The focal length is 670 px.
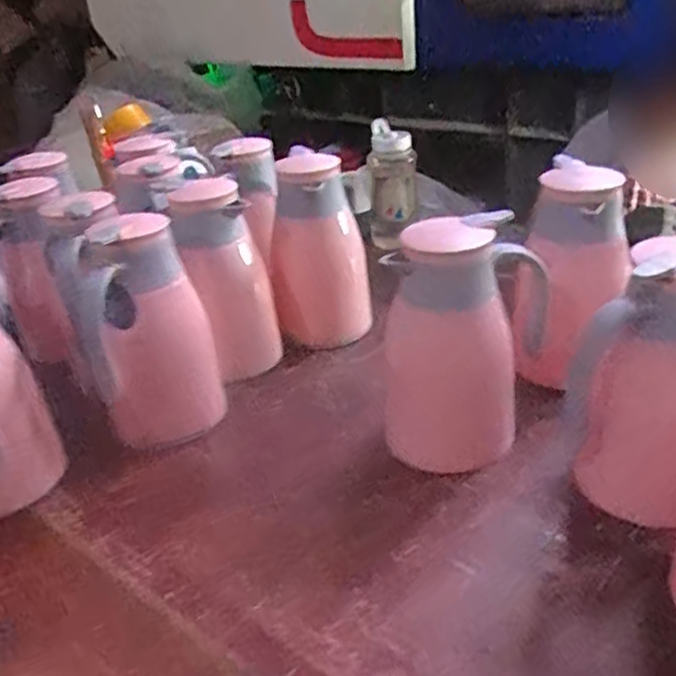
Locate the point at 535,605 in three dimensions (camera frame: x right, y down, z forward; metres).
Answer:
(0.165, 0.224, 0.560)

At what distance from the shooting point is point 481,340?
0.669 meters

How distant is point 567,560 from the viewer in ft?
1.955

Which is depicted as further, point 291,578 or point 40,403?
point 40,403

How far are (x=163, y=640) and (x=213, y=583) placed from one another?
0.067 m

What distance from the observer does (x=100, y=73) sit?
2464mm

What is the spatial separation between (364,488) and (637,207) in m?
1.123

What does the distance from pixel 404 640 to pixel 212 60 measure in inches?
99.88

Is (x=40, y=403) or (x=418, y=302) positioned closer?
(x=418, y=302)

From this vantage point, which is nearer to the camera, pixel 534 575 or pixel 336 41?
pixel 534 575

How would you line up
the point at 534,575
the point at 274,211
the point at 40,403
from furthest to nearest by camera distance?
the point at 274,211, the point at 40,403, the point at 534,575

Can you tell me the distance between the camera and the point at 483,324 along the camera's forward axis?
0.662m

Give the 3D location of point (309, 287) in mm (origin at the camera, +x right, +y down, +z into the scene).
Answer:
(-41, -73, 976)

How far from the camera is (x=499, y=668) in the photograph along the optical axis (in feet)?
1.675

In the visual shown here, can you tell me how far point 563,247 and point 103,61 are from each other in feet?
6.979

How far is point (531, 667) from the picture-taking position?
509 mm

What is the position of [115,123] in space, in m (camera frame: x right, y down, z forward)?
(-0.421, -0.406, 1.264)

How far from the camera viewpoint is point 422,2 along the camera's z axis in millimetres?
1839

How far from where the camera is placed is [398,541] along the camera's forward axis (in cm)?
62.8

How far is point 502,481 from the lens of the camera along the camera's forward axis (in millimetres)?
681

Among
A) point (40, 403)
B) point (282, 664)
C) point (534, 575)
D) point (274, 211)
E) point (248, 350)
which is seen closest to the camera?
point (282, 664)

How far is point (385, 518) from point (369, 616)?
0.112 m

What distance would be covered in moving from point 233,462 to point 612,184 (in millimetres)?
528
